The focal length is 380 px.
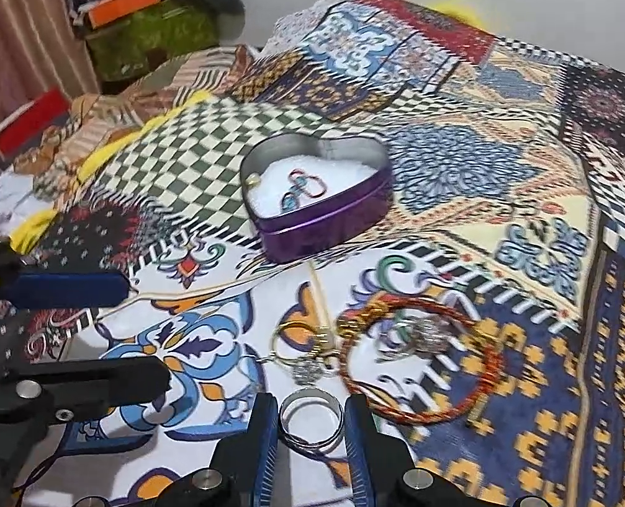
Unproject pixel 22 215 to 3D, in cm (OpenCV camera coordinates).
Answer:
(-56.4, -9.9, 59.3)

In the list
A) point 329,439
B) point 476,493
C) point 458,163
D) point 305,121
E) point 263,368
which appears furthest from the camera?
point 305,121

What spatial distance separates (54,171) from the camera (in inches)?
26.74

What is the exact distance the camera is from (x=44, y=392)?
0.084 metres

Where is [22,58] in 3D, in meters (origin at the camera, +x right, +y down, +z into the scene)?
(-1.267, -0.948, 1.184)

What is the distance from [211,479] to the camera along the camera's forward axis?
70 mm

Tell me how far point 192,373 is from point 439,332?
0.335 feet

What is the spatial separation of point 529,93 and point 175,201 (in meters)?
0.555

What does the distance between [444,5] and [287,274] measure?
1351mm

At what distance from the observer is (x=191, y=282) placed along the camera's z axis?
226 millimetres

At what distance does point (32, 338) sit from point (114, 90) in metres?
1.741

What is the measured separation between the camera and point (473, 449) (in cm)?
10.9

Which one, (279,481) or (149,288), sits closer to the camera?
(279,481)

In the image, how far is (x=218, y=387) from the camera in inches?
5.38

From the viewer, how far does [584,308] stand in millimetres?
161

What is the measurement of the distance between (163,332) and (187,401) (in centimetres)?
4.5

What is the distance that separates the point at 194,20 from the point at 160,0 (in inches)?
8.83

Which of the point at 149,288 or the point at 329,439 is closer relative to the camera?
the point at 329,439

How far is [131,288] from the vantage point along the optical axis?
21.8cm

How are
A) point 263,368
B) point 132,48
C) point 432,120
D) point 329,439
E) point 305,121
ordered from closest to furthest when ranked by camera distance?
point 329,439 → point 263,368 → point 432,120 → point 305,121 → point 132,48

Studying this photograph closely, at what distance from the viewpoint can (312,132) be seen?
0.330m

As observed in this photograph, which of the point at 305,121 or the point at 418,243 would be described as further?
the point at 305,121

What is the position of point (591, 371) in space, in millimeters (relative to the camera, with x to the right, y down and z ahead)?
(133, 50, 140)
